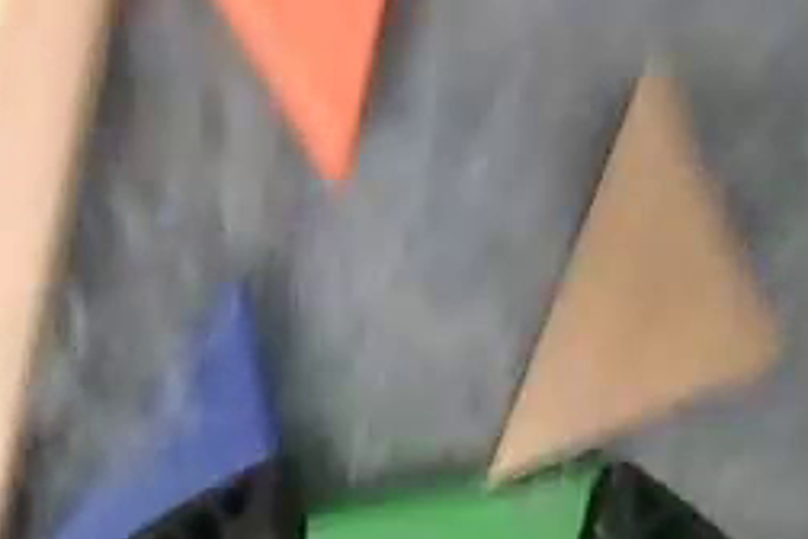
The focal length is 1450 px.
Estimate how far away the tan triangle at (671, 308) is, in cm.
15.3
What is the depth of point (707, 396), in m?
0.165
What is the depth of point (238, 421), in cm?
15.8
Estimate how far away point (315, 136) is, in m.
0.150
